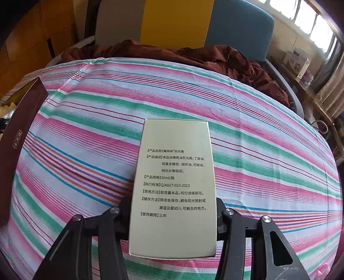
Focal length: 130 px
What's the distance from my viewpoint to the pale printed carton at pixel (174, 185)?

About 7.7 cm.

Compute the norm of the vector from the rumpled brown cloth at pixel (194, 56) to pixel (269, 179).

About 38.8 cm.

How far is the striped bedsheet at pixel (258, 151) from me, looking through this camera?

About 16.0 cm.

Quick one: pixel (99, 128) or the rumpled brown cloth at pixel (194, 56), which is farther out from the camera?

The rumpled brown cloth at pixel (194, 56).

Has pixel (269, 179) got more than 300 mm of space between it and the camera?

No.

